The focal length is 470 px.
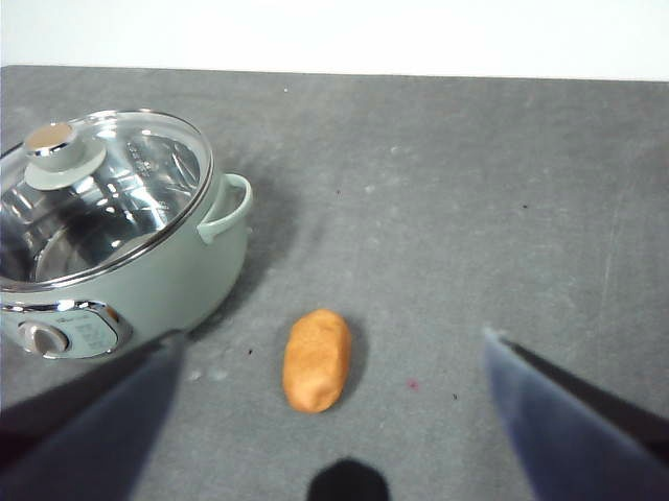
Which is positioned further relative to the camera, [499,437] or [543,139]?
[543,139]

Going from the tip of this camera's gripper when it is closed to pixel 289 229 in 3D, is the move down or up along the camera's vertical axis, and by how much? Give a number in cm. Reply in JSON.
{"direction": "up", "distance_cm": 5.0}

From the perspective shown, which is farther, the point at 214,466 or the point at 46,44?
the point at 46,44

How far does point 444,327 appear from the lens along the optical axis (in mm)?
453

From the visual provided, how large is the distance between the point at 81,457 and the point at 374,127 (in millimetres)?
634

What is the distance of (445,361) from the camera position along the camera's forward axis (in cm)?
43.0

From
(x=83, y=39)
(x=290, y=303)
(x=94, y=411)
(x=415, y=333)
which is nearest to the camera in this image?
(x=94, y=411)

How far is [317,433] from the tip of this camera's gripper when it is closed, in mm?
296

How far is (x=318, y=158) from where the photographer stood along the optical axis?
0.64 metres

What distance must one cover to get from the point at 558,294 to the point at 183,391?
37.0 centimetres

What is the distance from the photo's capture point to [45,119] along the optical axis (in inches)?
30.68

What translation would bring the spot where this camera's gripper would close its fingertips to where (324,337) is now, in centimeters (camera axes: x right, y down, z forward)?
(-1.5, 4.9, 26.2)

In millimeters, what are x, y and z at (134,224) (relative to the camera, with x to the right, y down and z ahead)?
(-238, -28, 540)

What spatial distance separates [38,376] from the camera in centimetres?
46.0

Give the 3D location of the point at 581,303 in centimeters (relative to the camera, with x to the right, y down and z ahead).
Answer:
(22.9, 5.2, 45.5)

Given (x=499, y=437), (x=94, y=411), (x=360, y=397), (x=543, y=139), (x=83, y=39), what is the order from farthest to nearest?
(x=83, y=39) > (x=543, y=139) > (x=360, y=397) > (x=499, y=437) > (x=94, y=411)

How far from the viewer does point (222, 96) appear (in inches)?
30.37

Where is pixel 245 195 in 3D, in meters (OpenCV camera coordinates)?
(-0.094, -0.051, 0.454)

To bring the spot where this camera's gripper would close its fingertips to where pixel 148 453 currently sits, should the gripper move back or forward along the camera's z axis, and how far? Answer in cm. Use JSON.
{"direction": "back", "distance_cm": 2.2}

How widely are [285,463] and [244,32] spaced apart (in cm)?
66.5

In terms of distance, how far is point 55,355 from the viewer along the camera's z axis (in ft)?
1.34

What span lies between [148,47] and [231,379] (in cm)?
66.7

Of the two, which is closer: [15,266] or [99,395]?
[99,395]

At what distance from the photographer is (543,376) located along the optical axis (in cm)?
10.6

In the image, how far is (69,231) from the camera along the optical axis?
1.649 ft

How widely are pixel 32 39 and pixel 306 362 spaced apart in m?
0.89

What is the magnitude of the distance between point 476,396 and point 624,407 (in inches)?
13.15
